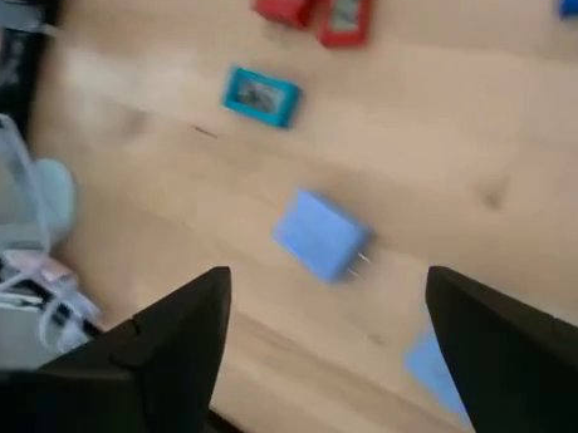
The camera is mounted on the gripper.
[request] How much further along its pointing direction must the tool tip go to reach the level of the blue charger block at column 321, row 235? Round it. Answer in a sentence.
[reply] Counting only the direction the gripper points, the blue charger block at column 321, row 235 is ahead of the jaw tips by 16 cm.
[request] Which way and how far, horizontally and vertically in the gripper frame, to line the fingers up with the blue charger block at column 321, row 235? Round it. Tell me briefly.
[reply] It's 1 cm right and 6 cm down.
